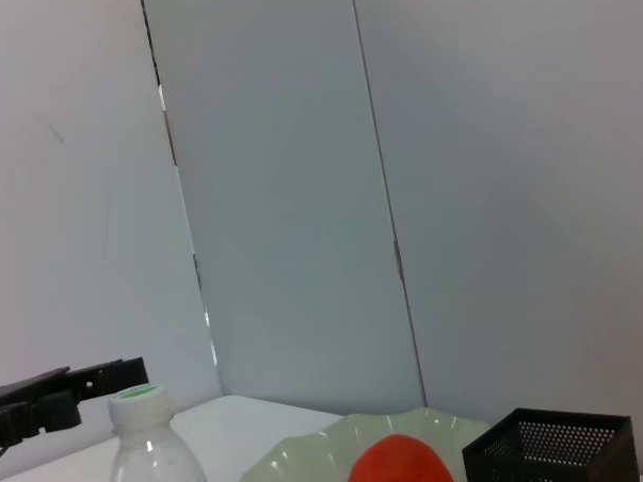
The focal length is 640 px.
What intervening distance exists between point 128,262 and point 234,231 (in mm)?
161

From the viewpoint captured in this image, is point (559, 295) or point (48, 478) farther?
point (48, 478)

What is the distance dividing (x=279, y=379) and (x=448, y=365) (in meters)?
0.306

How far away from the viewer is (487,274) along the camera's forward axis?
63.8 centimetres

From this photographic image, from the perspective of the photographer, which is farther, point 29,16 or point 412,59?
point 29,16

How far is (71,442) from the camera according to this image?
87.5 cm

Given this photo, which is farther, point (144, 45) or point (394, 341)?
point (144, 45)

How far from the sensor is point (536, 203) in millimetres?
584

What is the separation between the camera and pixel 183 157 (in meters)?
0.992

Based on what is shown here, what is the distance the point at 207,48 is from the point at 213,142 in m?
0.128

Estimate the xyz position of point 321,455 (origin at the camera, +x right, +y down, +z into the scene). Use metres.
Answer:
(0.000, 0.196, 0.590)

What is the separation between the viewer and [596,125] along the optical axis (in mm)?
533

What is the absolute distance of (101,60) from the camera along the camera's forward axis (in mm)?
949

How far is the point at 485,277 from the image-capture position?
0.640 metres

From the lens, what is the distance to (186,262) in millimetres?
1009

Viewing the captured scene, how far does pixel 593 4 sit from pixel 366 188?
0.302 m

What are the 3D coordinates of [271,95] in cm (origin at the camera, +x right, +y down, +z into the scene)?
(-6.4, -18.5, 82.3)

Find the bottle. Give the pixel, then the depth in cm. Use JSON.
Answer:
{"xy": [146, 456], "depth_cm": 35.7}
